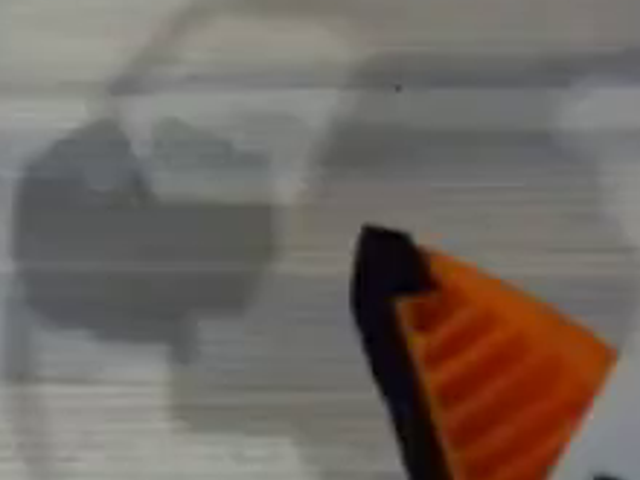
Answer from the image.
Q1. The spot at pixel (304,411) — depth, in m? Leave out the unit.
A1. 0.344

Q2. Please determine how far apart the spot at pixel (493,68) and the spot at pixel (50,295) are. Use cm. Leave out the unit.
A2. 15.2

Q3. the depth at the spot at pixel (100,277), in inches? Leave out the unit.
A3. 13.0

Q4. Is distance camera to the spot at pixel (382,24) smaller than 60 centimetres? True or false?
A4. True.

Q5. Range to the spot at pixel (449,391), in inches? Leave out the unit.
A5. 7.2

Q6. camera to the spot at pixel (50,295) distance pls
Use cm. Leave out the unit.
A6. 33.1

